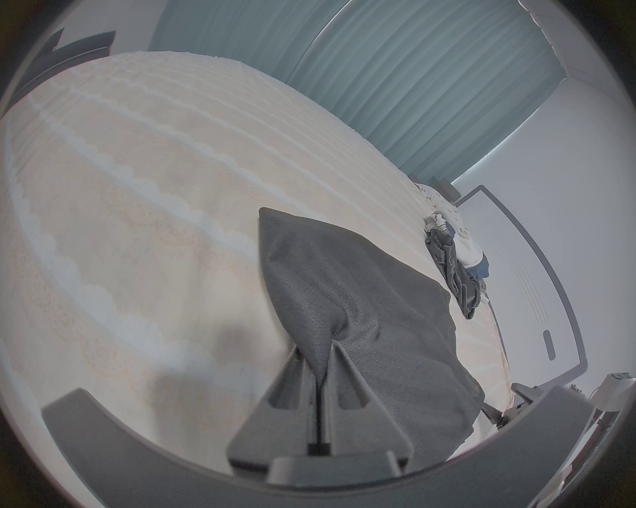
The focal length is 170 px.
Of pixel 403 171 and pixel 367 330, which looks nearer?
pixel 367 330

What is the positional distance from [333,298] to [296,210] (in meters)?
0.093

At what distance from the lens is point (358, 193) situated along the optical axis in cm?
29.2

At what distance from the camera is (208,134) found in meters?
0.149

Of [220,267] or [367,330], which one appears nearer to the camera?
[220,267]

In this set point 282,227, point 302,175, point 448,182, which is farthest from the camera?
point 448,182

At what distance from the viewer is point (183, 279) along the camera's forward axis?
7.8 centimetres

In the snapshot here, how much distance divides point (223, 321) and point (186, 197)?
3.61 inches

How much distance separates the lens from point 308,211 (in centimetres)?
17.6

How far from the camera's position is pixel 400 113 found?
1.031 meters

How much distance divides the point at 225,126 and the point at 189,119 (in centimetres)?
4.8

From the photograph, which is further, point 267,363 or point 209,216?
point 209,216

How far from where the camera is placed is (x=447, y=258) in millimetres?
357

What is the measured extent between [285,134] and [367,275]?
10.60 inches

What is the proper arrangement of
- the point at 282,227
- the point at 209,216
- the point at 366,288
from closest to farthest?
the point at 209,216 → the point at 282,227 → the point at 366,288

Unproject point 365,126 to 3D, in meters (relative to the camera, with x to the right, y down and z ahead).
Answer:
(0.391, -1.039, 1.166)

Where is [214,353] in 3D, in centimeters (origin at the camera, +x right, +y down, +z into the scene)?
(-5.0, 4.9, 6.9)

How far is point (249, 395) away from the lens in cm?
6.7

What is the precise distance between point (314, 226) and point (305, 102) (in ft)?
2.706

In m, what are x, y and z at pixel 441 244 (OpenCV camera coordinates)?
(0.316, -0.025, 0.379)

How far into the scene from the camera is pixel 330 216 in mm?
195

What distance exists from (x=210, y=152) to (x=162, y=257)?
122mm

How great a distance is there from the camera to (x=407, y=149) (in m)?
1.258
